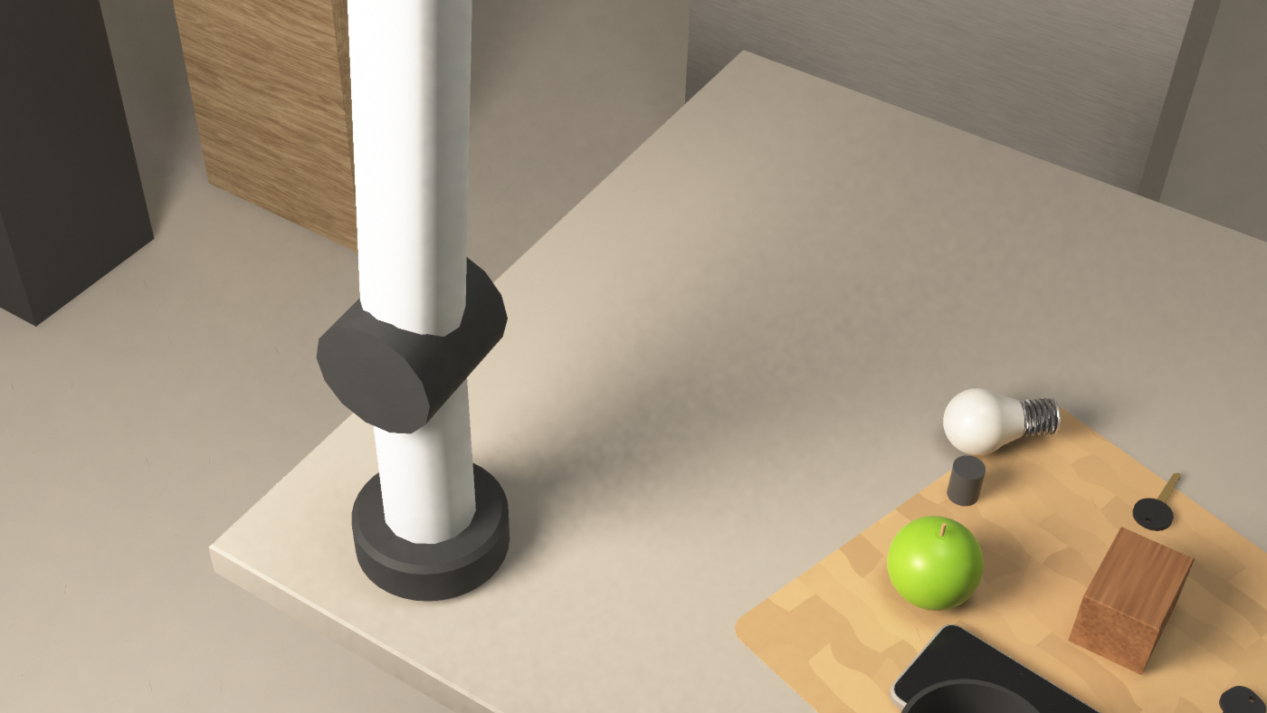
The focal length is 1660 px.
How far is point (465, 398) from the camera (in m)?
0.980
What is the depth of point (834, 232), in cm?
132.0
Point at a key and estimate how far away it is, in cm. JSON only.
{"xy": [1156, 508], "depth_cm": 111.3}
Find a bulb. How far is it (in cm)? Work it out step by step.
Pixel: (996, 420)
Edges: (943, 421), (1060, 421)
Apparent size = 1060 - 943 = 117 px
True size ≈ 8.2 cm
Depth = focal length * true size / apparent size = 1660 * 8.2 / 117 = 116.3 cm
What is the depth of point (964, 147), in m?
1.406
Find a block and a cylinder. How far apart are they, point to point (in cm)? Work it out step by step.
Block: pixel (1130, 600), depth ≈ 100.2 cm
Cylinder: pixel (966, 480), depth ≈ 109.8 cm
Gap in the image plane ≈ 10.3 cm
Depth gap = 109.8 - 100.2 = 9.6 cm
Straight-line distance = sqrt(gap in the image plane^2 + depth gap^2) = sqrt(10.3^2 + 9.6^2) = 14.1 cm
